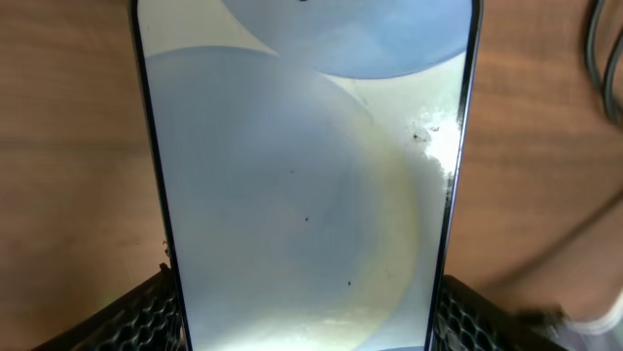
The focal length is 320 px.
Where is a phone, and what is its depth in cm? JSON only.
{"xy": [306, 92], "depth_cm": 7.4}
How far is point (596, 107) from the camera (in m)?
0.219
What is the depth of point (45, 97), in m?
0.161
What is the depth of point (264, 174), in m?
0.080
